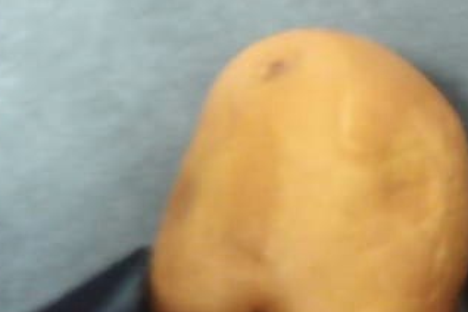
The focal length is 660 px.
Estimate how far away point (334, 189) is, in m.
0.102
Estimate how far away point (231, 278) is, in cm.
10.0
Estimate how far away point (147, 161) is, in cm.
16.8
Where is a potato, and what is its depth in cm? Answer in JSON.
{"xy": [312, 253], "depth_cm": 9.9}
